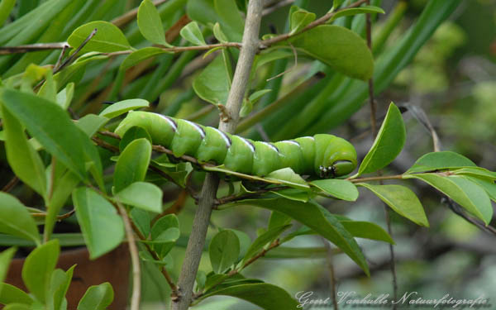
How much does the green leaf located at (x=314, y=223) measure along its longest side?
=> 2 inches.
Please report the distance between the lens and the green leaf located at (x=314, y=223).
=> 10 inches.
